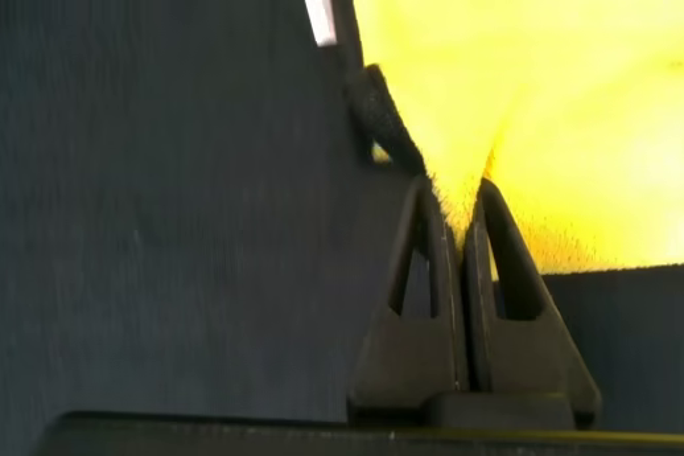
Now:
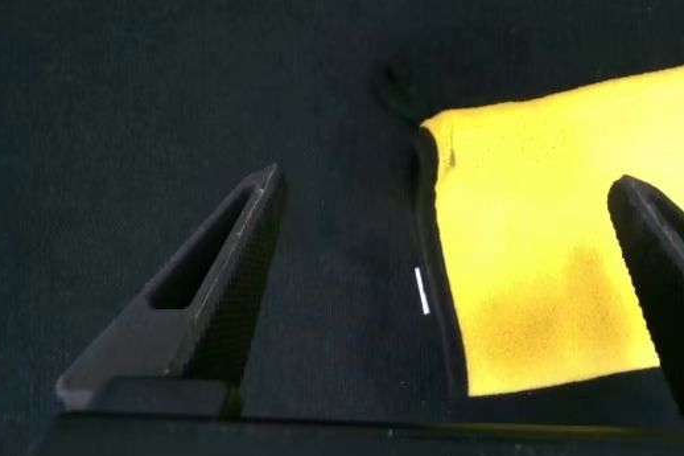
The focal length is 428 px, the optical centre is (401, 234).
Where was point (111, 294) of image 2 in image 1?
out of view
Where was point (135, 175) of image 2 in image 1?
out of view
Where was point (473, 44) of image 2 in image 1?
out of view
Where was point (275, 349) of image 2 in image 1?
[135, 103]
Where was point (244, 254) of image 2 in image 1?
on the gripper
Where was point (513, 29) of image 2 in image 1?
out of view
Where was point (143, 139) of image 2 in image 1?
out of view
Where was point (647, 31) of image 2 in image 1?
out of view
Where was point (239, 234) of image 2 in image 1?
on the gripper
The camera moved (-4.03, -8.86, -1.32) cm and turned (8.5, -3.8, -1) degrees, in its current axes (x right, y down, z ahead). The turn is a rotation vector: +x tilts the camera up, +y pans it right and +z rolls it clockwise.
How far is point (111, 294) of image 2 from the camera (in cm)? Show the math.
In image 1: out of view, so can't triangulate
Depth by eye: about 21.1 cm
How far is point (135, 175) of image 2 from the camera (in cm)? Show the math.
In image 1: out of view, so can't triangulate
Depth by eye: about 21.7 cm
